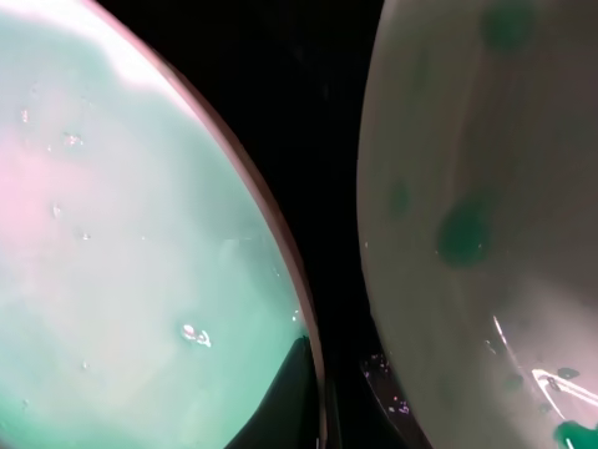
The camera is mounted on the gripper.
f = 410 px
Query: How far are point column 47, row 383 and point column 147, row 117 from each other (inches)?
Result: 4 in.
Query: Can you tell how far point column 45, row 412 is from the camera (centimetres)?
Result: 15 cm.
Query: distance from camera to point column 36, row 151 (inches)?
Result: 4 in.
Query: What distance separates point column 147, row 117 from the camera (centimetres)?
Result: 9 cm.
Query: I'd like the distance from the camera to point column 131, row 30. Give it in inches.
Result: 4 in.
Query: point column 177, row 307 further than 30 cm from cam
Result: No.
